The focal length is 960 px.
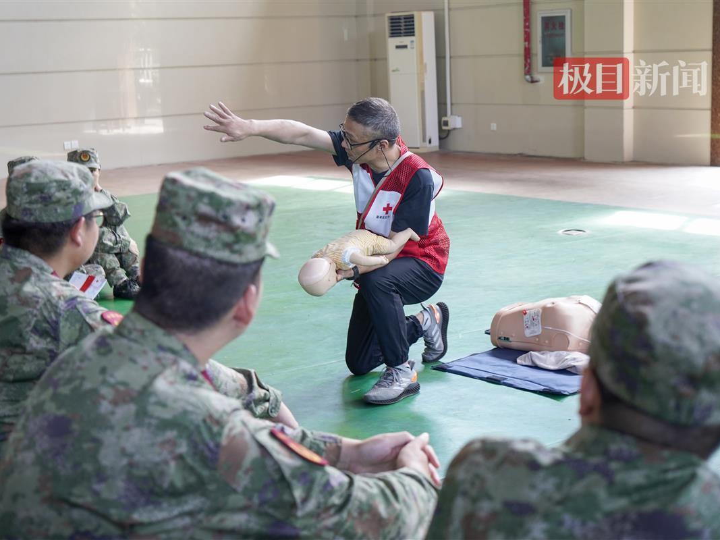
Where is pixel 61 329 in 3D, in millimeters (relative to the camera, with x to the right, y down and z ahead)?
(-839, 168, 2692)

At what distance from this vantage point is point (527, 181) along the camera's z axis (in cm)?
1151

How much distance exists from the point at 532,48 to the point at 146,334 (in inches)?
495

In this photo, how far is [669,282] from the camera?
4.77ft

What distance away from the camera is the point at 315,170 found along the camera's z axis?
43.9 feet

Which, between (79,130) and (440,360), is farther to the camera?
(79,130)

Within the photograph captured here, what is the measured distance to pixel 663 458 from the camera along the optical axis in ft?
4.76

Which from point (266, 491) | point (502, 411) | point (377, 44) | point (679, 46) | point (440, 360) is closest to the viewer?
point (266, 491)

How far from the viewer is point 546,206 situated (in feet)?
31.4

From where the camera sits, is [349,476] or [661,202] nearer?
[349,476]

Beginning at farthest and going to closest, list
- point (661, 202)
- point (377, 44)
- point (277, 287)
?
point (377, 44)
point (661, 202)
point (277, 287)

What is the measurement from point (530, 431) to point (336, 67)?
13.1 meters

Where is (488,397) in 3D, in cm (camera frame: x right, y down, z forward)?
(60, 60, 448)

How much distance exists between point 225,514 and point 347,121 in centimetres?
307

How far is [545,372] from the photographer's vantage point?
4.74 metres

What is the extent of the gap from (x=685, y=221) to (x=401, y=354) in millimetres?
4790

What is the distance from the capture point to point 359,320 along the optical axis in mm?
4777

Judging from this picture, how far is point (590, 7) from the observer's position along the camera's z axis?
1263 centimetres

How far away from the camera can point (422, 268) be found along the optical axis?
4.69 meters

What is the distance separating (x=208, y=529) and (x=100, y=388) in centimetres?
33

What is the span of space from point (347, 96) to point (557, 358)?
1240 centimetres

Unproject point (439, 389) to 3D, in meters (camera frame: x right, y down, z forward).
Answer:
(0.39, 0.58, 4.64)

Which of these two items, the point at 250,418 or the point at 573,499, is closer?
the point at 573,499
